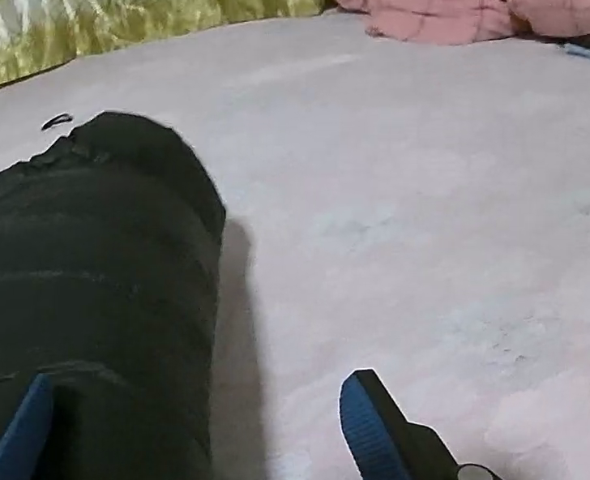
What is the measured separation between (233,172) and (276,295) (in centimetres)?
19.6

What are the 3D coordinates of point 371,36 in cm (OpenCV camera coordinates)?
(15.9, -38.5, 90.1)

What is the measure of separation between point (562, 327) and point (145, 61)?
0.99m

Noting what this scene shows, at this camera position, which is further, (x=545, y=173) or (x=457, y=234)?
(x=545, y=173)

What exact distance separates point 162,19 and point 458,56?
2.618 feet

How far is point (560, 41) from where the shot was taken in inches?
29.47

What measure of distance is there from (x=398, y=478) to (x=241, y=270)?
0.888ft

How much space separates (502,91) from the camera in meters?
0.58

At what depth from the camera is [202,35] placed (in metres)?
1.11

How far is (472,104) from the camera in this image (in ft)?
1.81

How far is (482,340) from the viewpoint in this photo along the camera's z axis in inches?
10.32

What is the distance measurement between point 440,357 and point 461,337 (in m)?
0.02

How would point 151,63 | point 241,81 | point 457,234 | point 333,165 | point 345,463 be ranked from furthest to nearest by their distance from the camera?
point 151,63 > point 241,81 > point 333,165 > point 457,234 > point 345,463

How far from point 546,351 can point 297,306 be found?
154 millimetres

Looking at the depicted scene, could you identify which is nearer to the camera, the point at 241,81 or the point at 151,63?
the point at 241,81

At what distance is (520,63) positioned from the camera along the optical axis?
26.29 inches

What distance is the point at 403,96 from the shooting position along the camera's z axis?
1.967 ft

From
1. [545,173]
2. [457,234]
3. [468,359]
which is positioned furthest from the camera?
[545,173]

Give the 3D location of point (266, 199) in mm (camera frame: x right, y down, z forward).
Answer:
(-24, -34, 427)

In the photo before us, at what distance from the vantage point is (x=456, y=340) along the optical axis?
0.27 meters

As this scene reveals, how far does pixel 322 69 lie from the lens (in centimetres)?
74.4

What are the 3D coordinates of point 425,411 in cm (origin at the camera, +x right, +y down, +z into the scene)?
(6.7, 8.2, 23.0)

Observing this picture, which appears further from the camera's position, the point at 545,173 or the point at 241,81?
the point at 241,81
